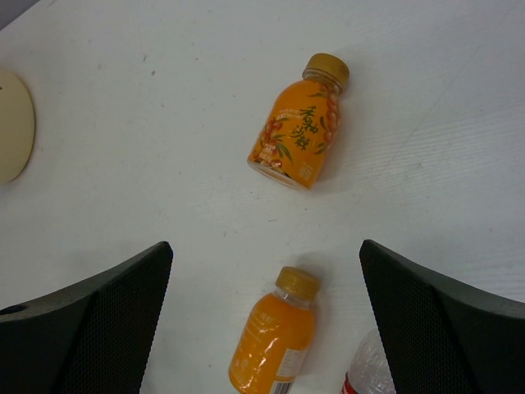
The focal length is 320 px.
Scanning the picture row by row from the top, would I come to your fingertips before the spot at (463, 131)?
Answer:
No.
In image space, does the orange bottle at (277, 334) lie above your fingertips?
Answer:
No.
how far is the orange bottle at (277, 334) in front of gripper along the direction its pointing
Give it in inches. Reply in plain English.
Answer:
About 0.4 inches.
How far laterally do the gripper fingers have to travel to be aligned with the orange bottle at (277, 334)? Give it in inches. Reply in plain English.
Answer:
Just about 0.4 inches to the right.
